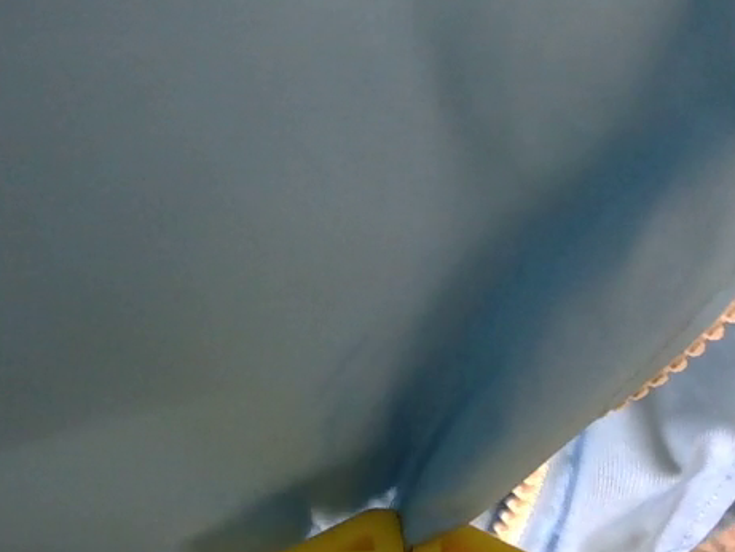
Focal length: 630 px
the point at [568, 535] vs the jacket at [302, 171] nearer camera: the jacket at [302, 171]
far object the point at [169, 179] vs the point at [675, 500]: the point at [675, 500]
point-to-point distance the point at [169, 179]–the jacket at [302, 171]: 0.7 inches
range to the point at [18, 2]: 2.5 inches
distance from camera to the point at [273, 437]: 3.5 inches
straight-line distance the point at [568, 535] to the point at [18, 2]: 4.9 inches
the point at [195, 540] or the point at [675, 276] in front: the point at [195, 540]
